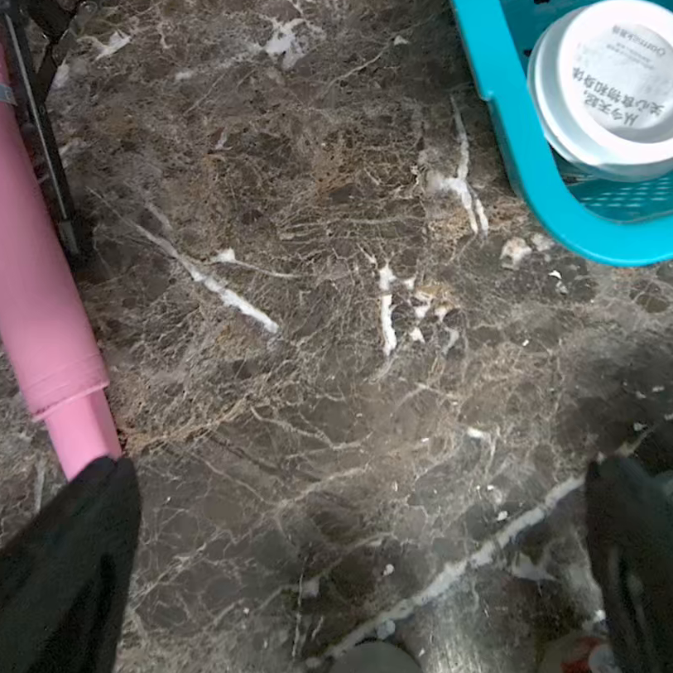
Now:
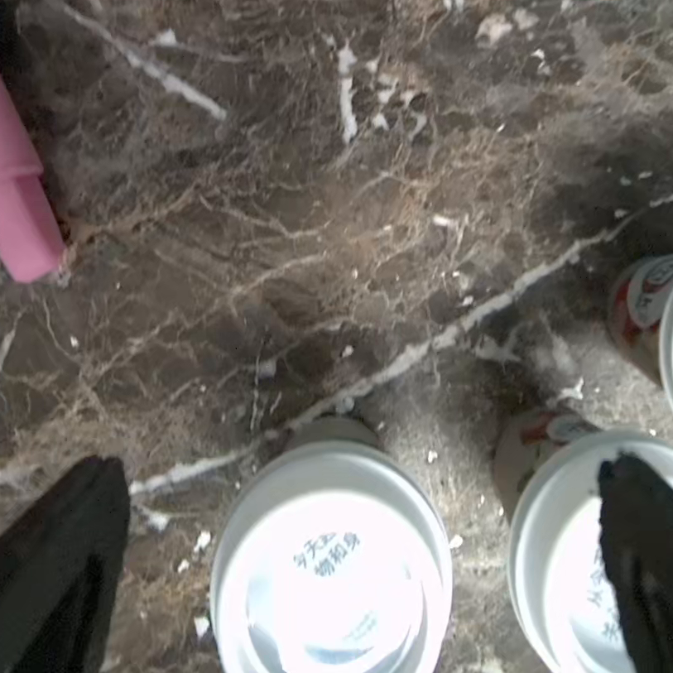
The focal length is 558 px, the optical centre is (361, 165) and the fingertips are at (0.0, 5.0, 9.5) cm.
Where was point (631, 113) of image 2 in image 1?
[640, 330]
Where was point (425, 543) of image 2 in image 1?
out of view
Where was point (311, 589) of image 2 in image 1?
out of view
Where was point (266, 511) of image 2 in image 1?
out of view
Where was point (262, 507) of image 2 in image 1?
out of view
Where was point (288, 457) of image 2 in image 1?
out of view
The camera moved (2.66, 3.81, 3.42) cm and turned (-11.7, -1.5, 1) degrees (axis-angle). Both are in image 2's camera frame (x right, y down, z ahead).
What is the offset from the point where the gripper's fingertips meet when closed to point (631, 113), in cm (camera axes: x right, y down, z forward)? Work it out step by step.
In image 1: (640, 330)
Lens distortion: small, but non-square pixels can throw off triangulation
Estimated depth ~ 24.6 cm
Right of the camera ~ 11.9 cm
Down from the camera ~ -2.1 cm
From the fingertips = (right, down, depth) - fingertips = (11.9, -2.1, 24.6) - (0.0, 5.0, 9.5) = (11.9, -7.1, 15.1) cm
Between the fingers? no
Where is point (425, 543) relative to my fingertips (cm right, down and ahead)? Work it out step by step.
In image 1: out of view, so can't triangulate
Estimated depth ~ 15.8 cm
Right of the camera ~ 1.8 cm
Down from the camera ~ 10.0 cm
From the fingertips = (right, down, depth) - fingertips = (1.8, 10.0, 15.8) - (0.0, 5.0, 9.5) = (1.8, 5.0, 6.3) cm
Between the fingers? no
